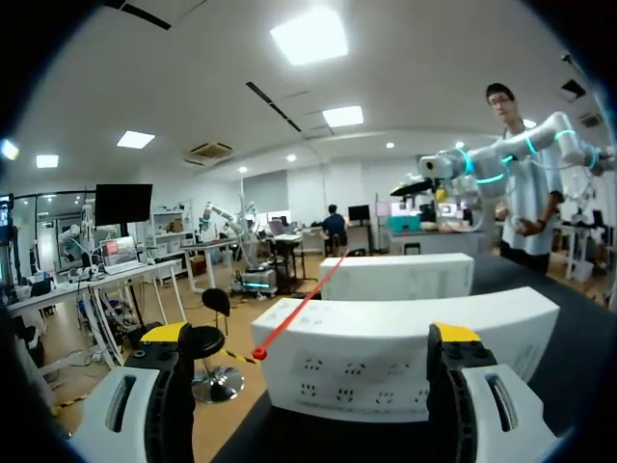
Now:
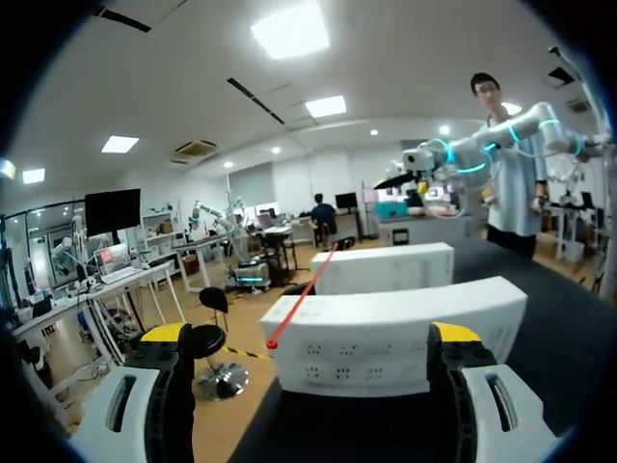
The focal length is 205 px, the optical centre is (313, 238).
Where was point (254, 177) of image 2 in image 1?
[269, 184]
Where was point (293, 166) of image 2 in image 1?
[307, 175]
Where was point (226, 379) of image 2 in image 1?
[220, 383]
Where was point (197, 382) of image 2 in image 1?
[191, 383]
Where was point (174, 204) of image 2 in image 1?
[186, 204]
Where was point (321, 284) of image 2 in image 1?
[328, 290]
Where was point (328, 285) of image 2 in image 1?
[336, 292]
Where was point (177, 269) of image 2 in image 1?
[184, 269]
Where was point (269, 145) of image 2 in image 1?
[285, 152]
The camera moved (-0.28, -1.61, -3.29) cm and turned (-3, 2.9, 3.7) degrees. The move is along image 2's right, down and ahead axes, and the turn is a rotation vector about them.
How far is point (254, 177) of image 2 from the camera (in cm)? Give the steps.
Same point in image 1: (269, 184)
Lens distortion: small
Corrected for the turn = (269, 184) rotated by (3, -2.9, -3.7) degrees = (253, 175)
Shift in y = 175 − 177 = -2 px, too small to triangulate
Depth by eye ≈ 597.1 cm
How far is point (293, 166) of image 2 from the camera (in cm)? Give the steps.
Same point in image 1: (307, 175)
Lens distortion: small
Corrected for the turn = (307, 175) rotated by (3, -2.9, -3.7) degrees = (292, 164)
Shift in y = 164 − 166 = -2 px, too small to triangulate
Depth by eye ≈ 559.2 cm
